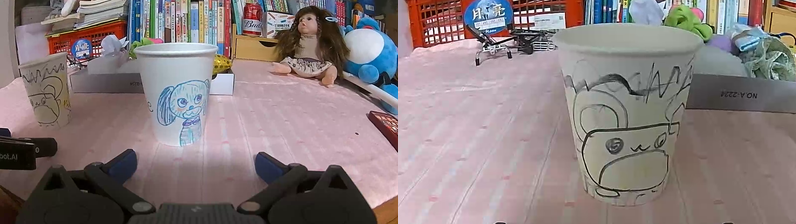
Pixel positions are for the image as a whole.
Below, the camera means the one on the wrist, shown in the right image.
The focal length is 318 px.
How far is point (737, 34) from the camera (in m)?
0.335
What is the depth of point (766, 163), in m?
0.216
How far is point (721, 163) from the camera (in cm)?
21.7
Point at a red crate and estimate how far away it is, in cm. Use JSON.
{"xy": [500, 6], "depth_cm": 54.0}
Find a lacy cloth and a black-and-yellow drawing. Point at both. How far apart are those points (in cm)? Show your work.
Lacy cloth: pixel (771, 57), depth ≈ 29.8 cm
Black-and-yellow drawing: pixel (625, 115), depth ≈ 14.6 cm
Difference across the image ≈ 18.0 cm
Depth difference = 29.8 − 14.6 = 15.2 cm
Distance = √(difference across the image² + depth difference²) = √(18.0² + 15.2²) = 23.6 cm
